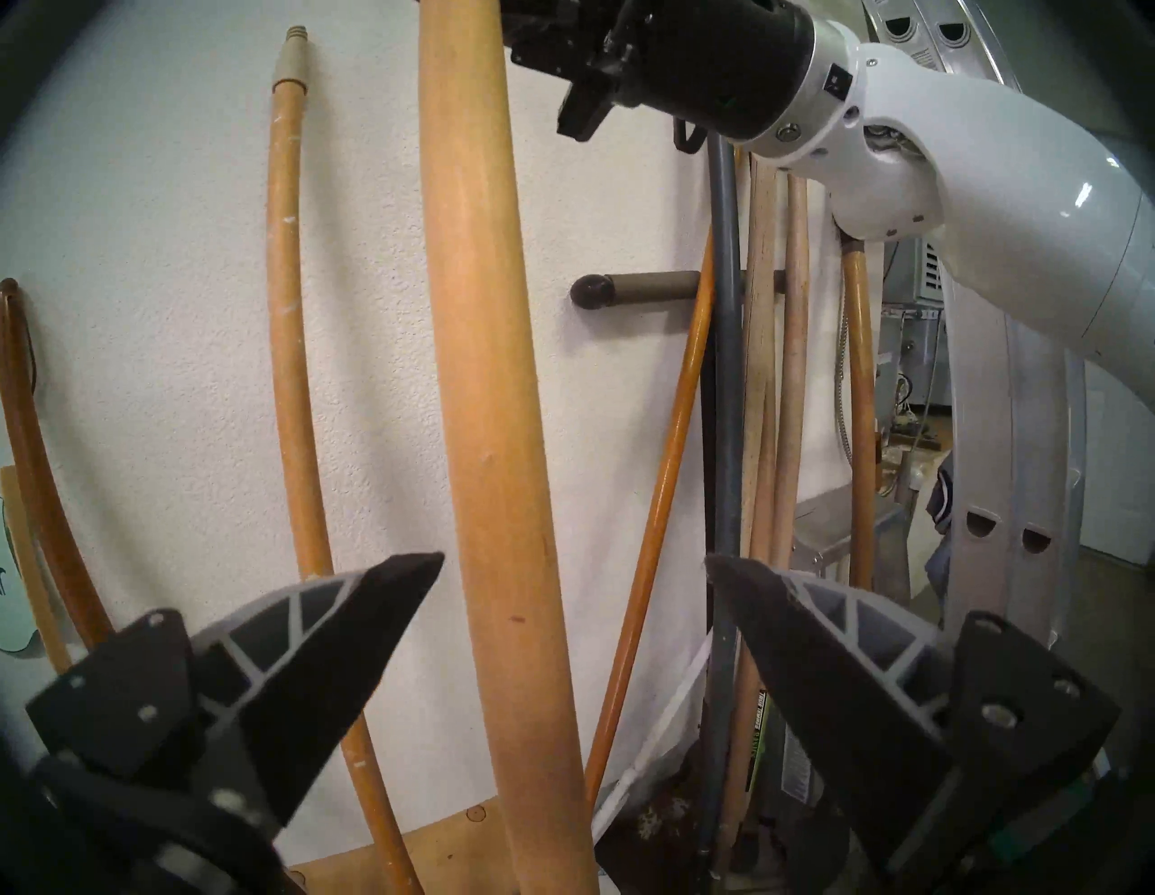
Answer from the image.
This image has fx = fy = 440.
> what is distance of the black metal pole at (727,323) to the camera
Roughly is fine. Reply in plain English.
That's 48cm.
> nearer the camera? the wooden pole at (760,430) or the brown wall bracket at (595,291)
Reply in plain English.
The brown wall bracket.
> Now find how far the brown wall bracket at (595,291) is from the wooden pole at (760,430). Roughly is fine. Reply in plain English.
Estimated: 26cm.
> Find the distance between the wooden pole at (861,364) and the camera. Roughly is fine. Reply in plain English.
Looks like 63cm.
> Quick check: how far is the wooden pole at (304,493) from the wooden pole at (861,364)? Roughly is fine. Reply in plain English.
Estimated: 73cm.
